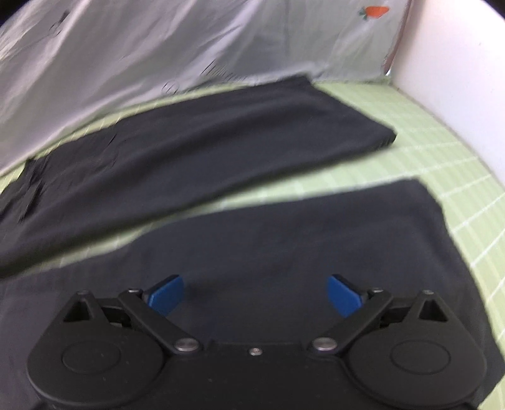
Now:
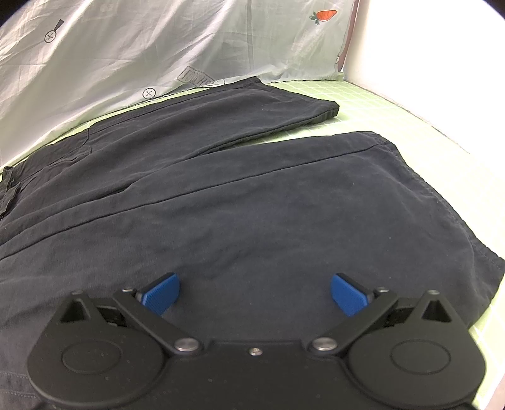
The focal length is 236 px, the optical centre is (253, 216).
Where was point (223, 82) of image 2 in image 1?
[256, 79]
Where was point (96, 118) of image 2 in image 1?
[112, 113]
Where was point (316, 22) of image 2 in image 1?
[364, 18]
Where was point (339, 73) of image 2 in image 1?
[385, 76]
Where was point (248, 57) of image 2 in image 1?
[284, 53]
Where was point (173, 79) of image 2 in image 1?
[197, 73]
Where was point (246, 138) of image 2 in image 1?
[270, 176]
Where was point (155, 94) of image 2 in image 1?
[177, 89]
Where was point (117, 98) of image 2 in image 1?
[134, 93]
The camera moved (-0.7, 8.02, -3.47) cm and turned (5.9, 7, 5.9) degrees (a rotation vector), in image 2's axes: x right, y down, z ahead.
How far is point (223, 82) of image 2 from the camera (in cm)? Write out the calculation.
In image 1: (256, 79)
Lens distortion: too large to triangulate
Depth ≈ 48.6 cm
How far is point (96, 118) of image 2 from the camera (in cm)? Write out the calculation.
In image 1: (112, 113)
Lens distortion: too large to triangulate
Depth ≈ 41.1 cm
